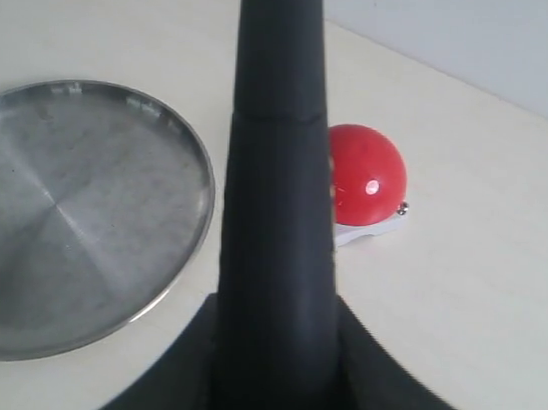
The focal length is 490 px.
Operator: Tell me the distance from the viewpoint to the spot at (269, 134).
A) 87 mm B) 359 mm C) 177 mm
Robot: A
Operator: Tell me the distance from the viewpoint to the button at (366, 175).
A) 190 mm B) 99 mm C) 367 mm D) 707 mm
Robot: C
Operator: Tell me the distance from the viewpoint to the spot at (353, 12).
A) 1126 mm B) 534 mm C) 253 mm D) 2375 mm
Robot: B
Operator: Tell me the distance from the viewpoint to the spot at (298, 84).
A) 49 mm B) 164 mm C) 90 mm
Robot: C
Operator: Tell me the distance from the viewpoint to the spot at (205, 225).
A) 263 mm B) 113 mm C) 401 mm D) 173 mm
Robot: C
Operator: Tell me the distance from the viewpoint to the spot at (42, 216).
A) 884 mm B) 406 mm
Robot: B
